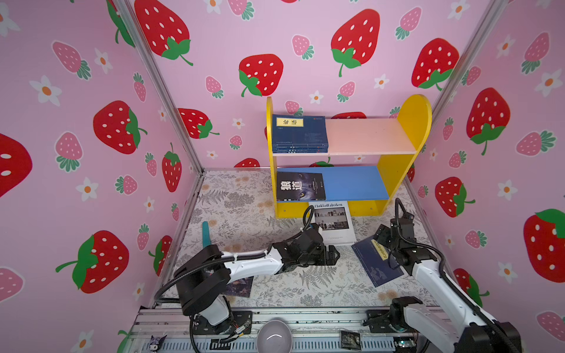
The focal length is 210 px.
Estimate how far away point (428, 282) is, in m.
0.54
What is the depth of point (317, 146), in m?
0.70
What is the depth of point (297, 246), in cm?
65.5
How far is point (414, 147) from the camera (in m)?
0.75
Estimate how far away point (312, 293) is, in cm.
82.4
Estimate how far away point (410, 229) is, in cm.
64.7
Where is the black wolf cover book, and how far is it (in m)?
(292, 186), 0.953 m
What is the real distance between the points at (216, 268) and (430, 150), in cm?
109.4
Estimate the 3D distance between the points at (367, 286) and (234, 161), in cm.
91.7
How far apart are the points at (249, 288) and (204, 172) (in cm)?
73.6
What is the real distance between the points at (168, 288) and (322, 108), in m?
0.90
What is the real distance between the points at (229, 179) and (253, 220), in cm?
31.4
